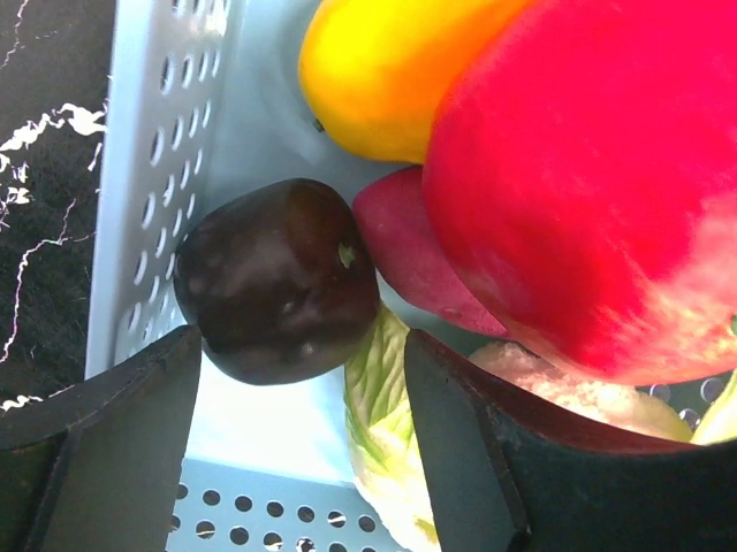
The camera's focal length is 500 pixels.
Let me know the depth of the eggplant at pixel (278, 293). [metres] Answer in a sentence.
Seen from the camera, the eggplant at pixel (278, 293) lies at a depth of 0.135 m.

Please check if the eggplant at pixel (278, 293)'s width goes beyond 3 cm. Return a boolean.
True

